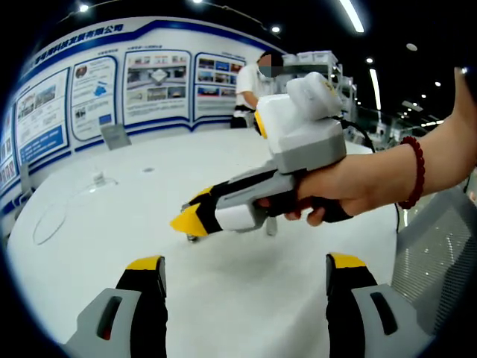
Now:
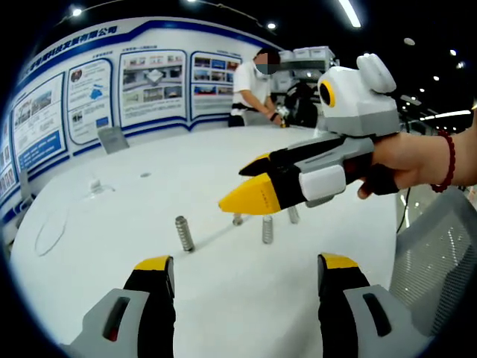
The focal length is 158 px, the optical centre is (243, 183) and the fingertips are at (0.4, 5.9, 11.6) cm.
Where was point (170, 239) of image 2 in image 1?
[169, 232]
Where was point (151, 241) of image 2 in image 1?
[150, 234]
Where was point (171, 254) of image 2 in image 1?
[164, 252]
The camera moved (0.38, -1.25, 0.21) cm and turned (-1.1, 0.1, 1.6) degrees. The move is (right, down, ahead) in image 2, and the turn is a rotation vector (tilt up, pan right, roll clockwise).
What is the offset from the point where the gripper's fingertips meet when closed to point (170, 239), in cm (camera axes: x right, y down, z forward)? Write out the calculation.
Same point in image 1: (169, 232)
Lens distortion: too large to triangulate
Depth ≈ 21.6 cm
Right of the camera ≈ -11.3 cm
Down from the camera ≈ 8.7 cm
From the fingertips = (right, down, depth) - fingertips = (-11.3, 8.7, 21.6) - (0.4, 5.9, 11.6) = (-11.7, 2.8, 10.0) cm
Would closing now pinch that exact spot? no
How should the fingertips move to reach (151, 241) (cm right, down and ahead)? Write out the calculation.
Same point in image 1: (150, 234)
Lens distortion: too large to triangulate
Depth ≈ 20.7 cm
Right of the camera ≈ -14.4 cm
Down from the camera ≈ 9.2 cm
From the fingertips = (right, down, depth) - fingertips = (-14.4, 9.2, 20.7) - (0.4, 5.9, 11.6) = (-14.8, 3.3, 9.1) cm
Would closing now pinch that exact spot? no
